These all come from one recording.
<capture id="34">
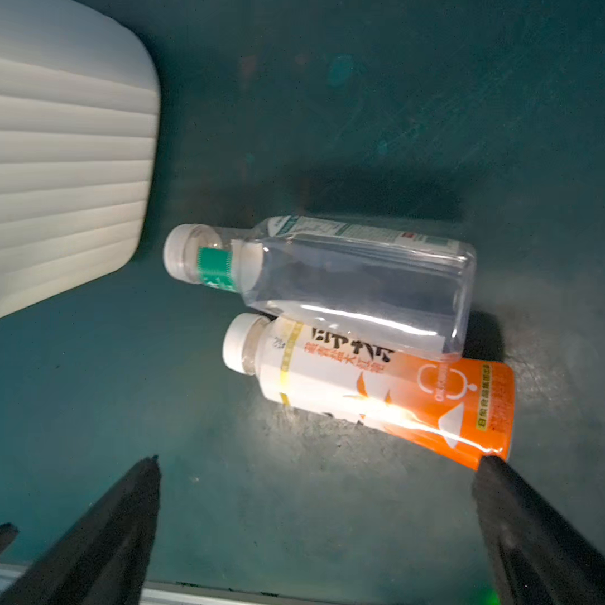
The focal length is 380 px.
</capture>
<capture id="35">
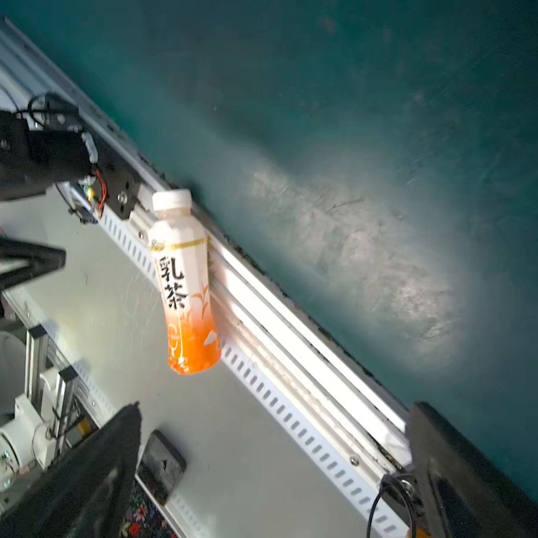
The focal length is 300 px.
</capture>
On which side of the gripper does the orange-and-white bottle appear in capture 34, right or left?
right
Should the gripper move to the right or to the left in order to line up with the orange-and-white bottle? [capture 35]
left
